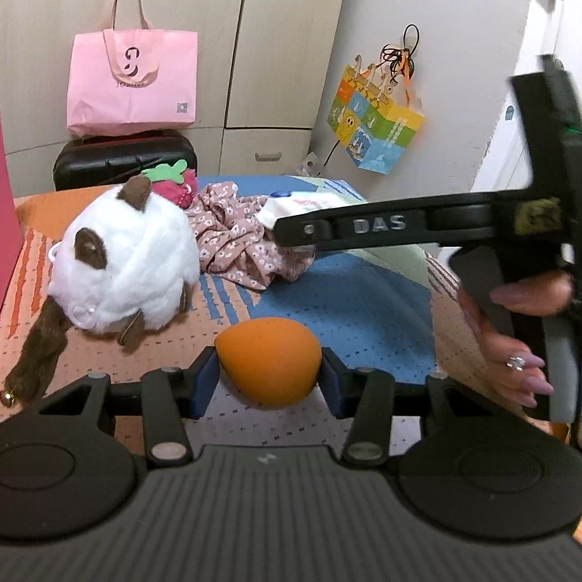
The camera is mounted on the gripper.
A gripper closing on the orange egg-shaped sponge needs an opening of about 0.04 metres.
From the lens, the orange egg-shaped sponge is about 0.13 metres away.
